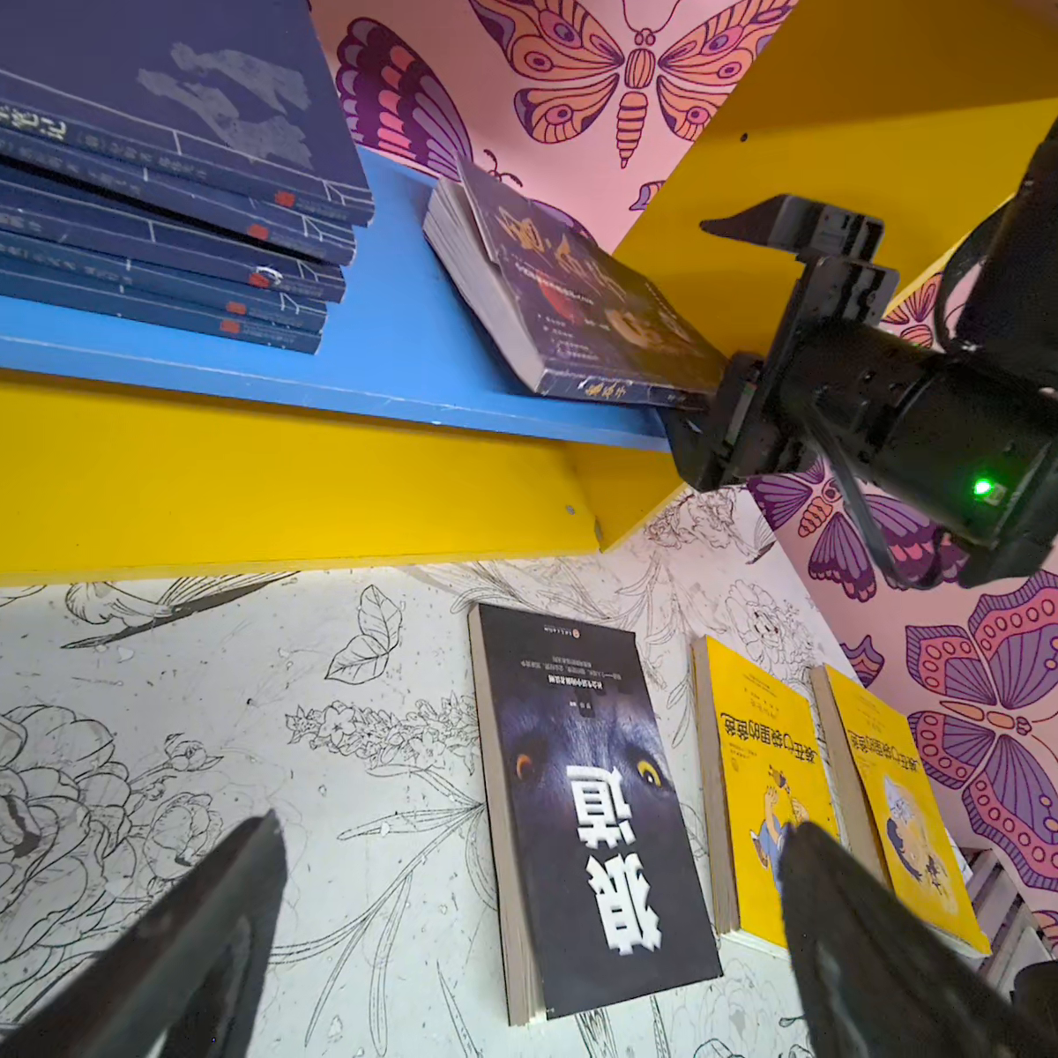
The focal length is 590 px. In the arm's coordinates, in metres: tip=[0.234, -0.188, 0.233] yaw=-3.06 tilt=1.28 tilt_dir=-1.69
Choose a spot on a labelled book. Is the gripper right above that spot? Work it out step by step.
Labelled book: at (606, 931)
Where the gripper would land: (202, 1018)
Error right in the image ≈ 0.184 m
Error up in the image ≈ 0.039 m
Image right, in the arm's axes = (cos(yaw), sin(yaw)) = (cos(-3.06), sin(-3.06)) = (-0.997, -0.082)
Image up, in the arm's axes = (-sin(yaw), cos(yaw)) = (0.082, -0.997)
Move = error right * image right + error up * image up = 0.184 * (-0.997, -0.082) + 0.039 * (0.082, -0.997) = (-0.180, -0.054) m
New position = tip + move = (0.234, -0.188) + (-0.180, -0.054) = (0.054, -0.242) m
Length of the move = sqrt((-0.180)^2 + (-0.054)^2) = 0.188 m
Lined up (within 0.02 m)? 0.188 >= 0.02, so no
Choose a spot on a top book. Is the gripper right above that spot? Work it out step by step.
Top book: at (142, 82)
Where the gripper would land: (202, 1018)
Error right in the image ≈ -0.129 m
Error up in the image ≈ 0.192 m
Image right, in the arm's axes = (cos(yaw), sin(yaw)) = (cos(-3.06), sin(-3.06)) = (-0.997, -0.082)
Image up, in the arm's axes = (-sin(yaw), cos(yaw)) = (0.082, -0.997)
Move = error right * image right + error up * image up = -0.129 * (-0.997, -0.082) + 0.192 * (0.082, -0.997) = (0.144, -0.181) m
New position = tip + move = (0.234, -0.188) + (0.144, -0.181) = (0.378, -0.369) m
Length of the move = sqrt(0.144^2 + (-0.181)^2) = 0.231 m
Lined up (within 0.02 m)? 0.231 >= 0.02, so no
